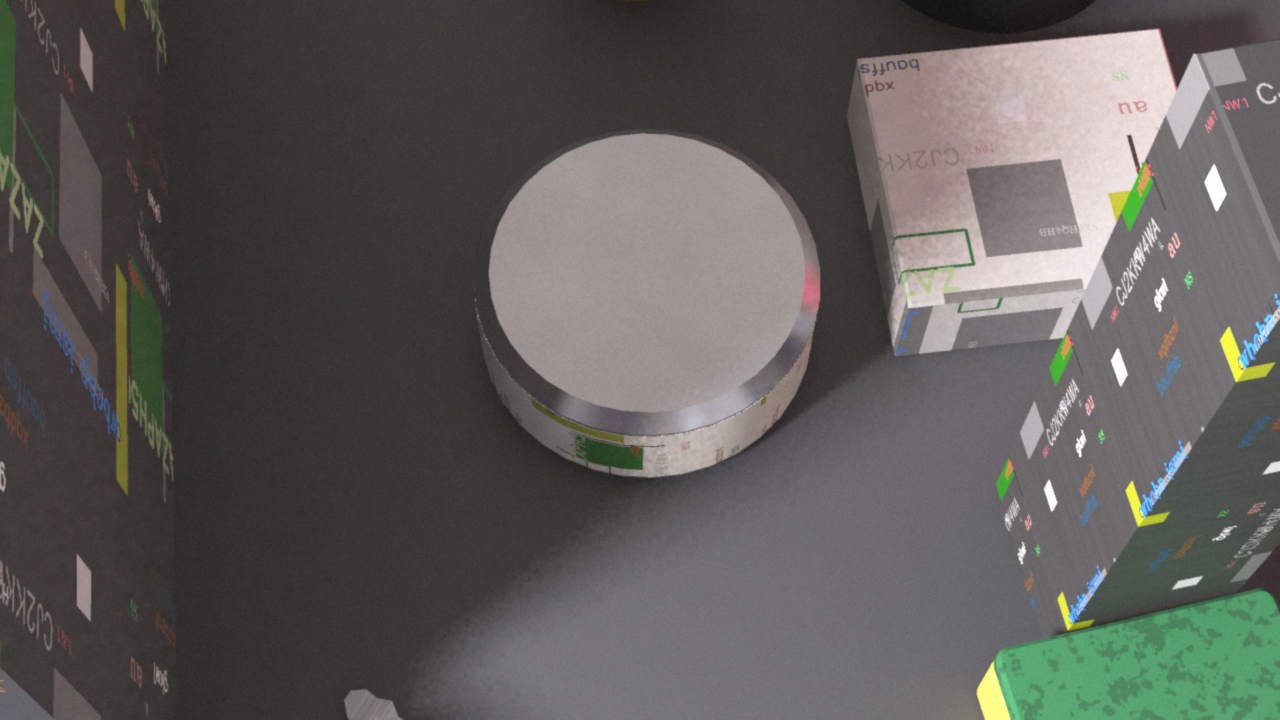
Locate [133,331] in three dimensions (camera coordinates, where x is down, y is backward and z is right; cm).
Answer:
(-0.7, -44.6, -11.9)

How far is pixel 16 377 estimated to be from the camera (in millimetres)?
341

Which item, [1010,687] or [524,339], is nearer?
[1010,687]

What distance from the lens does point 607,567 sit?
0.47 m

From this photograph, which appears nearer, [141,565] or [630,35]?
[141,565]

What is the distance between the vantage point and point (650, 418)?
0.45 meters

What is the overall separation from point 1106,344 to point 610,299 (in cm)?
13.1

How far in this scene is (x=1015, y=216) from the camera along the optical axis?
1.557 feet

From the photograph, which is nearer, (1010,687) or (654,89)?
(1010,687)

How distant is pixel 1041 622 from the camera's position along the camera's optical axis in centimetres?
45.4

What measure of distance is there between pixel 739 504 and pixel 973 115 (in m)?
0.12

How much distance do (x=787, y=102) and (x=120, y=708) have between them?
0.801 feet

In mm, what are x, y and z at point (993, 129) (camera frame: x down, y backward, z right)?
(-59, -486, 91)

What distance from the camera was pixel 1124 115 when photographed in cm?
48.8

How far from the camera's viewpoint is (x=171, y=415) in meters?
0.48

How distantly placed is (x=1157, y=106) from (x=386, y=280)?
205 millimetres

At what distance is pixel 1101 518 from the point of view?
39.4 cm
